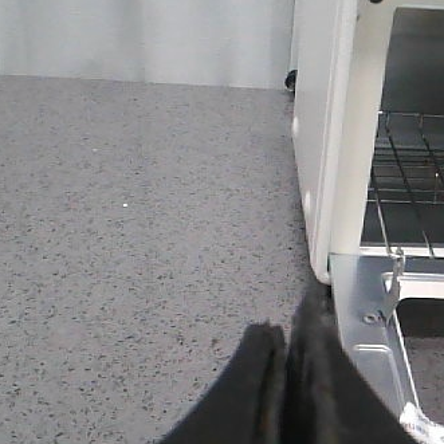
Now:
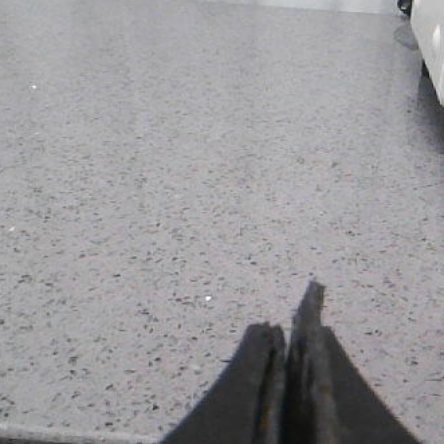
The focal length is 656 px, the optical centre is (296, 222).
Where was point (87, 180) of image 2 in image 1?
out of view
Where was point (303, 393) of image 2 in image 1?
on the gripper
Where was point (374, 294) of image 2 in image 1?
out of view
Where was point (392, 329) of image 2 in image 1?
out of view
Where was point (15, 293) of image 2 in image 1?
out of view
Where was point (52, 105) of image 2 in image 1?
out of view
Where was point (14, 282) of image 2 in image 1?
out of view
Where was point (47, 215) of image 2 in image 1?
out of view
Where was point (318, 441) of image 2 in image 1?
on the gripper
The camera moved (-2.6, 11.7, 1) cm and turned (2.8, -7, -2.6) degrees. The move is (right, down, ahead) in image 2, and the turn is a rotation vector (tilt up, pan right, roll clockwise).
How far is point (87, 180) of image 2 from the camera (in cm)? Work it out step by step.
Match in image 1: out of view, so can't triangulate
Estimated depth ~ 32.9 cm
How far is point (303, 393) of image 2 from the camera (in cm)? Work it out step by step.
Match in image 1: it moves with the camera, so can't triangulate
Estimated depth ~ 10.1 cm
